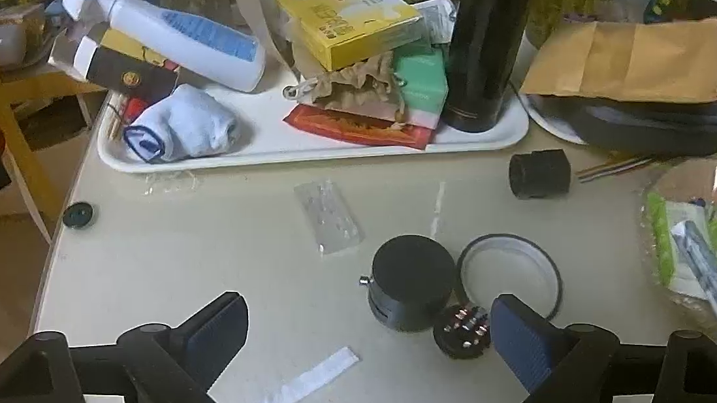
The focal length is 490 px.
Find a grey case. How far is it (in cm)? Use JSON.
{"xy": [653, 125], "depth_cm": 40.6}
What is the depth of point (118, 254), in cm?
35.3
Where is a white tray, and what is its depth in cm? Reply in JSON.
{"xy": [256, 151], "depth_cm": 43.3}
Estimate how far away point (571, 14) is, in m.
0.55
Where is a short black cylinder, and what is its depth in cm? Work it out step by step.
Pixel: (541, 174)
Opposite edges: (539, 150), (541, 199)
Size in the image = √((541 − 539)² + (199 − 150)²) = 49 px
True size ≈ 4.3 cm
Depth = focal length × true size / size in the image = 490 × 4.3 / 49 = 43.0 cm
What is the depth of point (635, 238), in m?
0.40
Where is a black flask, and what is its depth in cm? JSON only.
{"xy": [493, 10], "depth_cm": 38.4}
